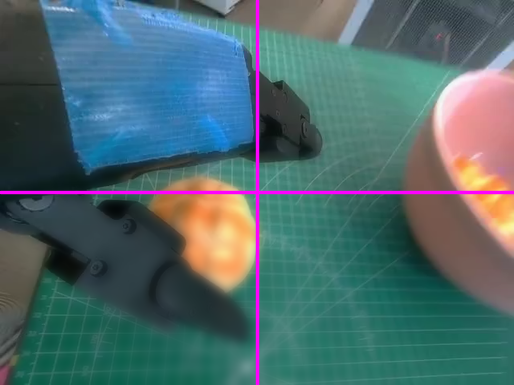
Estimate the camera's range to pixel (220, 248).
17.2 centimetres
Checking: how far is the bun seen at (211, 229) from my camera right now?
17.1 centimetres
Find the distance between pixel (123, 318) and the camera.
18.5 centimetres
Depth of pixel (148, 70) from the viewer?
6.1 centimetres
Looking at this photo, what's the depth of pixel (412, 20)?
114.9 centimetres
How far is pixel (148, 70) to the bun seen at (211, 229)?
11.8 centimetres
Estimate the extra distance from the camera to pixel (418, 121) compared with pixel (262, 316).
13.8 centimetres
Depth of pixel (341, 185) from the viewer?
27.4 centimetres
